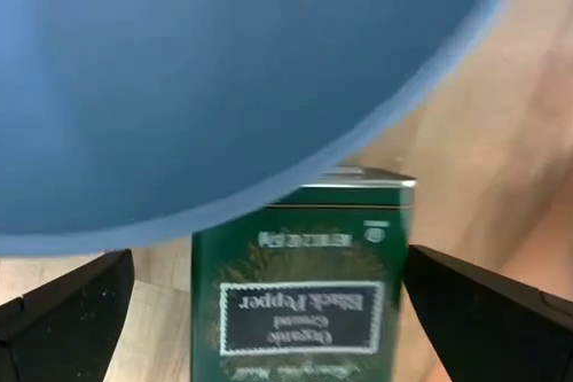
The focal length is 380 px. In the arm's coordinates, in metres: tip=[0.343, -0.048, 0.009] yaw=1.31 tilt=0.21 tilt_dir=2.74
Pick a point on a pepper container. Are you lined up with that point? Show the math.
Pepper container: pixel (301, 299)
Spot straight below the gripper: (278, 267)
Offset right in the image ≈ 0.006 m
Offset up in the image ≈ -0.006 m
Image right, in the arm's axes = (cos(yaw), sin(yaw)) = (cos(1.31), sin(1.31)) = (0.258, 0.966)
Image up, in the arm's axes = (-sin(yaw), cos(yaw)) = (-0.966, 0.258)
Move = offset right × image right + offset up × image up = 0.006 × (0.258, 0.966) + (-0.006) × (-0.966, 0.258) = (0.007, 0.004) m
New position = tip + move = (0.343, -0.048) + (0.007, 0.004) = (0.350, -0.044) m
Distance to move = √(0.007² + 0.004²) = 0.008 m
Lined up (within 0.02 m)? 0.008 < 0.02, so yes
